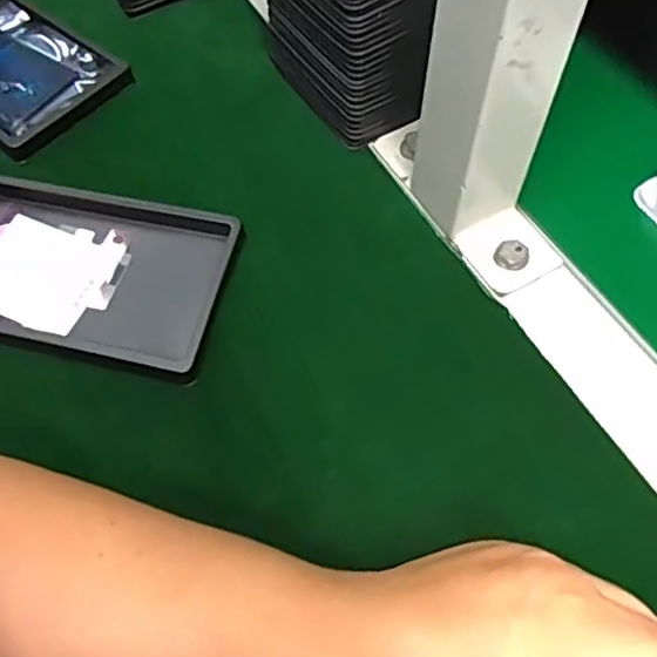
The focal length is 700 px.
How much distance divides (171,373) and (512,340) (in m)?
0.16

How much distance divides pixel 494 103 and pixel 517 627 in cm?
19.2

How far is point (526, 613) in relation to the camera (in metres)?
0.22

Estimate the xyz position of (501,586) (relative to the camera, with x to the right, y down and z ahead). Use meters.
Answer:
(0.054, 0.080, 0.232)

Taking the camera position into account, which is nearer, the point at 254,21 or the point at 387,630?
the point at 387,630

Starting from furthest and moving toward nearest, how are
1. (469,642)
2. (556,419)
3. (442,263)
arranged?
(442,263)
(556,419)
(469,642)

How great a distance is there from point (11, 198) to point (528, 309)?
0.920ft

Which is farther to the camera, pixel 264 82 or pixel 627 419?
pixel 264 82

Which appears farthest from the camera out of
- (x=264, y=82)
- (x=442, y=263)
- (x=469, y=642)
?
(x=264, y=82)

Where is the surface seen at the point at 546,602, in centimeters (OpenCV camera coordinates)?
(6.5, 8.2, 22.6)

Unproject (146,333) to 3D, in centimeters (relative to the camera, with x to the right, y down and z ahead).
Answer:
(-8.6, 0.2, 32.5)

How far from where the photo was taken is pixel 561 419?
325 millimetres

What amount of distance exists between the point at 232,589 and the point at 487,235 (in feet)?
0.71

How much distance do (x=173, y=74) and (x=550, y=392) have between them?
28.8 centimetres

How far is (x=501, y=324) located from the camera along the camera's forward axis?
34.4 cm

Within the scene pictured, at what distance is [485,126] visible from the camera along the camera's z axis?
0.982ft

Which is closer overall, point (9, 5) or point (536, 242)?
point (536, 242)

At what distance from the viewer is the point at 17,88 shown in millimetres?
408

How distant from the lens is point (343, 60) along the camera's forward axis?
347mm

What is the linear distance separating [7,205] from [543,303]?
0.29 m

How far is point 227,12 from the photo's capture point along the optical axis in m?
0.46

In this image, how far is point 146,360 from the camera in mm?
317

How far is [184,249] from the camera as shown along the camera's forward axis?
1.159 ft
